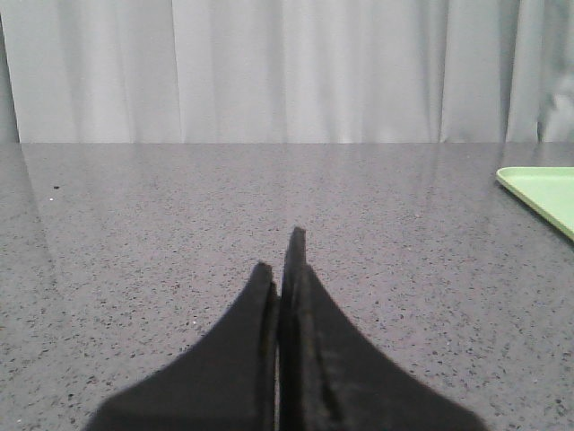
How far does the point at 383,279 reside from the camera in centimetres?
32.2

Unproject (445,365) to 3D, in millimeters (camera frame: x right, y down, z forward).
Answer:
(84, 91, 237)

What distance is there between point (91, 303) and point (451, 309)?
239 mm

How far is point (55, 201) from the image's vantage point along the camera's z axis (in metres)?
0.496

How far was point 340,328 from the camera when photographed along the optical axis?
8.5 cm

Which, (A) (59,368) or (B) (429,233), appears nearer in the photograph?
(A) (59,368)

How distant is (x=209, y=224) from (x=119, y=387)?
211 mm

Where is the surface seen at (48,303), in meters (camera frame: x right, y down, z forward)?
(-0.161, 0.073, 0.300)

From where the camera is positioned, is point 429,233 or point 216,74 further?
point 216,74

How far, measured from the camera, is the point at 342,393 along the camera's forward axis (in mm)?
63

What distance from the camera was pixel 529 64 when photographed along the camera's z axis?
2.288 feet

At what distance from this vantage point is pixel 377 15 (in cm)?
68.0

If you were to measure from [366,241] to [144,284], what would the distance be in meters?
0.186

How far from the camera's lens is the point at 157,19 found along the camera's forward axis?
0.694m

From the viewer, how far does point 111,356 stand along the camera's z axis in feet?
0.814

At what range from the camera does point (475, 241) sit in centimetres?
38.0

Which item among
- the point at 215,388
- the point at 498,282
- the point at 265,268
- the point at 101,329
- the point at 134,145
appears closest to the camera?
the point at 215,388

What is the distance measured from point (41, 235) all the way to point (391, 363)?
1.349 ft

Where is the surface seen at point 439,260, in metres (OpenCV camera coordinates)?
(0.120, 0.052, 0.349)

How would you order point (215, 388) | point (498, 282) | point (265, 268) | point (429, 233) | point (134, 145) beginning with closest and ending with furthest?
point (215, 388), point (265, 268), point (498, 282), point (429, 233), point (134, 145)

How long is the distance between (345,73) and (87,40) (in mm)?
418

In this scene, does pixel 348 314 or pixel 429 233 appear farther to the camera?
pixel 429 233

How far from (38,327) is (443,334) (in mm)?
247
